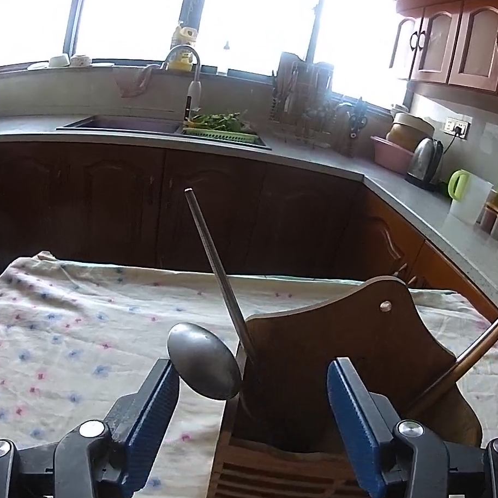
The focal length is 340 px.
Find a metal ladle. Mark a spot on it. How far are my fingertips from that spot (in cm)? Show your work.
Where the fingertips would meet: at (249, 366), depth: about 13.1 cm
Metal ladle: at (207, 365), depth: about 13.0 cm
Ahead = object depth - fingertip depth = 13.0 - 13.1 = -0.1 cm
Right of the fingertips: about -1.7 cm
Down from the fingertips: about -0.1 cm
Straight-line distance = sqrt(ahead^2 + right^2 + down^2) = sqrt((-0.1)^2 + (-1.7)^2 + (-0.1)^2) = 1.7 cm
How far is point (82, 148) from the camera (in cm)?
100.0
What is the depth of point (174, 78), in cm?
135.1
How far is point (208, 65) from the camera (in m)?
1.461
